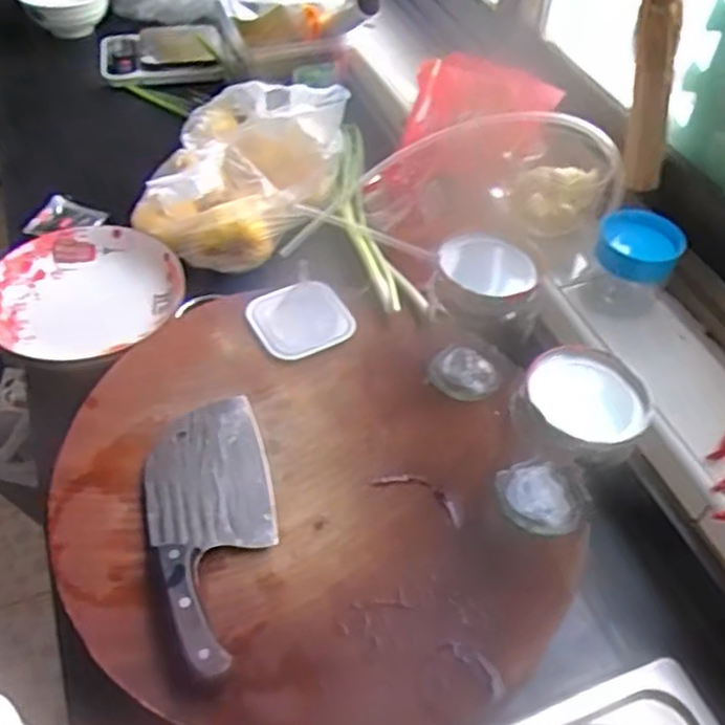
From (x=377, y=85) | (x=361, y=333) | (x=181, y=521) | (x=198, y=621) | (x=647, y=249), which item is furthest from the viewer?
(x=377, y=85)

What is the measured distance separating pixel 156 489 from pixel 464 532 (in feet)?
0.84

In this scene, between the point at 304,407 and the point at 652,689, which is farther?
the point at 304,407

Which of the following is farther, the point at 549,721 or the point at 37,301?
the point at 37,301

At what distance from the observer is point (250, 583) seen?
558 millimetres

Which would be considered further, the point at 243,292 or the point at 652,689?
the point at 243,292

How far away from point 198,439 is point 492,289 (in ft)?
0.93

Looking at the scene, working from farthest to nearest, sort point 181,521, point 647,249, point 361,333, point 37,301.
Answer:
1. point 37,301
2. point 361,333
3. point 647,249
4. point 181,521

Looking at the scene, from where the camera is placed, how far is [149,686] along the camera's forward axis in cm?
51.0

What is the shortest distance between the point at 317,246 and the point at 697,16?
0.42 m

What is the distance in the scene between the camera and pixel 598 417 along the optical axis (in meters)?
0.50

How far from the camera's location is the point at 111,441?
0.64 metres

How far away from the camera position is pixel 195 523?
0.58m

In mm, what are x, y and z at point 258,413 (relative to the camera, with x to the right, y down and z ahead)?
(-95, 46, 669)

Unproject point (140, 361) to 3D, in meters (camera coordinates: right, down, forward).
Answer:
(-0.214, -0.001, 0.708)

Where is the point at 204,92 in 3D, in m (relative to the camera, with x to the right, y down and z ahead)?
(-0.249, -0.426, 1.156)

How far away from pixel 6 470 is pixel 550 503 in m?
0.64

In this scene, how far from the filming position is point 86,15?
3.986 ft

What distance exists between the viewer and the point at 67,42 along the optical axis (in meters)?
1.26

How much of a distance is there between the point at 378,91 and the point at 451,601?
0.81 meters

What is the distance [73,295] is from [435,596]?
53.2 cm

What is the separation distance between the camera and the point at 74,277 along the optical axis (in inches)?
33.24

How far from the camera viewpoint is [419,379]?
698mm
